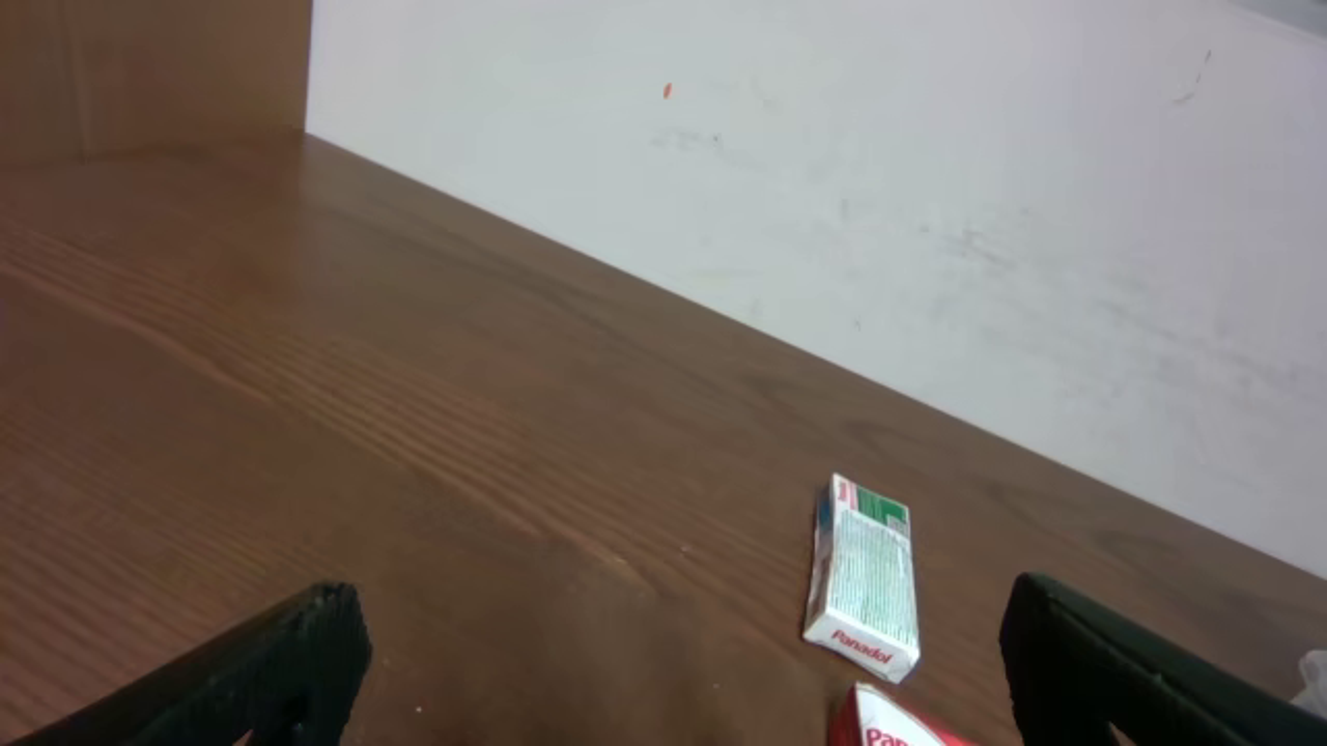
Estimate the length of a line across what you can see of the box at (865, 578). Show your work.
Actual size ~ 5.2 cm
Edge pixels: (814, 573), (913, 584)
Size in the image = sqrt((913 - 814)**2 + (584 - 573)**2) = 100 px
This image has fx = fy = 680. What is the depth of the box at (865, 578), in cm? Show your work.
Distance from the camera = focal length * actual size / size in the image = 680 * 5.2 / 100 = 35.4 cm
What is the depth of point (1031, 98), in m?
0.496
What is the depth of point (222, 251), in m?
0.455
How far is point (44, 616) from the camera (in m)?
0.229
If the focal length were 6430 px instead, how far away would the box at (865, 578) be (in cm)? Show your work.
Distance from the camera = focal length * actual size / size in the image = 6430 * 5.2 / 100 = 334.4 cm
